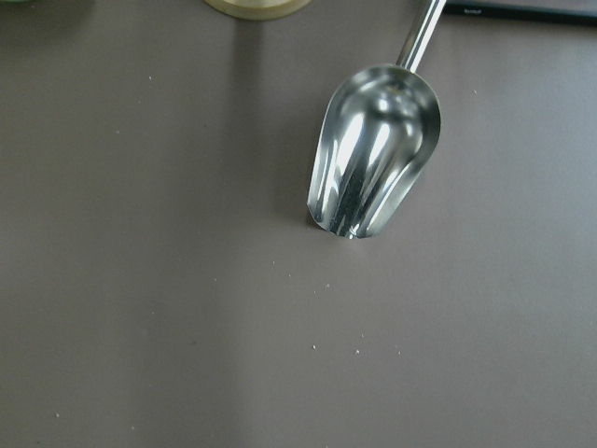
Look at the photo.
What's the camera depth reading for the surface at (513, 24)?
A: 41 centimeters
B: 76 centimeters
A
What's the camera depth reading for the surface at (478, 114)?
A: 41 centimeters
B: 6 centimeters
C: 21 centimeters
D: 11 centimeters
A
What's the camera depth reading for the metal scoop near (373, 168)?
A: 20 centimeters
B: 72 centimeters
C: 38 centimeters
C
What's the camera depth reading for the surface at (455, 308)?
A: 78 centimeters
B: 40 centimeters
C: 28 centimeters
D: 55 centimeters
B
